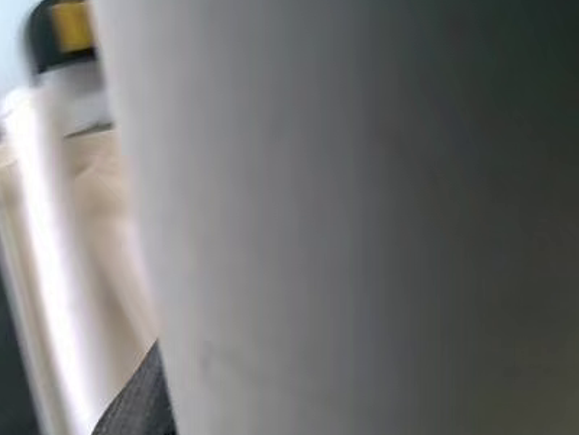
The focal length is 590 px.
Question: Range to the point at 453,351? Use cm. Round it. Digits only.
Answer: 5

Question: Estimate the distance between the camera and the point at 207,261. Use cm. Round it. Digits only.
Answer: 5

Question: What is the Euclidean distance between the point at 32,357 and the point at 298,139? Use cm. Round it. Digits only.
Answer: 25

Question: I want to know how far the point at 23,360 is from the camera. Use cm. Round it. Digits only.
Answer: 30

Question: Next, the distance between the point at 453,351 and the point at 23,360. Use cm. Round it. Digits only.
Answer: 29

Question: the depth at the point at 529,183? Use cm. Round it. Digits only.
Answer: 4

Question: Tell me how much more distant the point at 32,357 is than the point at 404,179. Use cm. Round it. Digits only.
Answer: 22

Question: In this picture, how far from the camera is the point at 298,139? Use cm. Round it. Digits only.
Answer: 4

